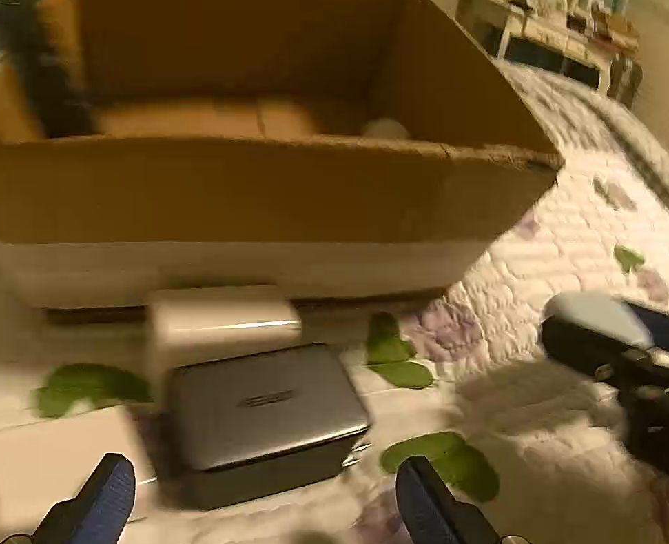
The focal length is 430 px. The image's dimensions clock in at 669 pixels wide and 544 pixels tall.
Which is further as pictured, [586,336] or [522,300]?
[522,300]

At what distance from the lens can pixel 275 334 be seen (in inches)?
5.86

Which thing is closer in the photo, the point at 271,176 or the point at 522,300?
the point at 271,176

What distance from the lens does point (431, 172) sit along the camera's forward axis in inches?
5.27

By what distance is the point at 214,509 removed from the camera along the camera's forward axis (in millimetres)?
124

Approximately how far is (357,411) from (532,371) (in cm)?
11.2

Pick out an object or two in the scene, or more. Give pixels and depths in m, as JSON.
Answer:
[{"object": "grey charger", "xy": [266, 416], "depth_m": 0.130}]

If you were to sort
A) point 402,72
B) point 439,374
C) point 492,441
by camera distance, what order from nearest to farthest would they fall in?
point 492,441
point 439,374
point 402,72

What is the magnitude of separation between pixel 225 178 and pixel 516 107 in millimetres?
143

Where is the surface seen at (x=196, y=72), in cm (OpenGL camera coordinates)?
(-8.9, 14.5, -26.5)

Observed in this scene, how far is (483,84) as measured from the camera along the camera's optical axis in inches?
7.80

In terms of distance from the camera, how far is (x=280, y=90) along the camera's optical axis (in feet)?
0.98

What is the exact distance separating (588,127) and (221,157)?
0.51m

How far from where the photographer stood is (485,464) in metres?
0.15

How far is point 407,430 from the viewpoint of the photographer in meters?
0.17

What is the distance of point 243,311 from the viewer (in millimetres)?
148

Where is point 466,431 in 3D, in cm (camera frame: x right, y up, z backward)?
(5.9, -6.6, -16.9)

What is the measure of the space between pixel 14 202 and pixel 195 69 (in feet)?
0.66
